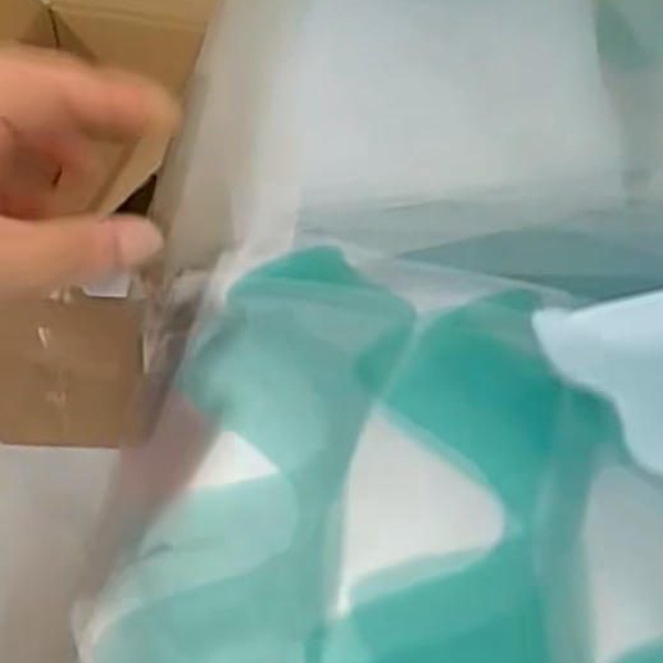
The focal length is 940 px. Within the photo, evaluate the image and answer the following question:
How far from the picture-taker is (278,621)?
0.899 feet

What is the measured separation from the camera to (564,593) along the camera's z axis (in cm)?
27.9

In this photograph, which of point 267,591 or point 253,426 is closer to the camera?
point 267,591

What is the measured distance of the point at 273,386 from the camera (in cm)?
31.8

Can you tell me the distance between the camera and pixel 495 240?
354mm

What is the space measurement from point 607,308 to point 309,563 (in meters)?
0.12

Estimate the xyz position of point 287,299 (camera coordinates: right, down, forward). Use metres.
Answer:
(-0.016, -0.012, 0.337)

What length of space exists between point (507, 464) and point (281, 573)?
77 millimetres

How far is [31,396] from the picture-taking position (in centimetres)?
102.3

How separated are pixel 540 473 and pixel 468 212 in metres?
0.11

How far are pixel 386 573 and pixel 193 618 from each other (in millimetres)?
56

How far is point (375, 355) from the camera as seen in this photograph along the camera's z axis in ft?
1.06

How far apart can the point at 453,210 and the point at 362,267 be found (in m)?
0.04

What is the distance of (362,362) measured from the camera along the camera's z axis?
321mm

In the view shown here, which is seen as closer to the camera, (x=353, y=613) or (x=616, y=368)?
(x=353, y=613)

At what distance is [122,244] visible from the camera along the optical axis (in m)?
0.28

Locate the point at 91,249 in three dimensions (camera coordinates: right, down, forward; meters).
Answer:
(-0.072, -0.024, 0.275)

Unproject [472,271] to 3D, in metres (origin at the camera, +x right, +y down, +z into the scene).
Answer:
(0.051, -0.023, 0.348)

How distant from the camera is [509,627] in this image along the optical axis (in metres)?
0.27

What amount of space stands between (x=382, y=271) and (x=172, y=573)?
0.13m
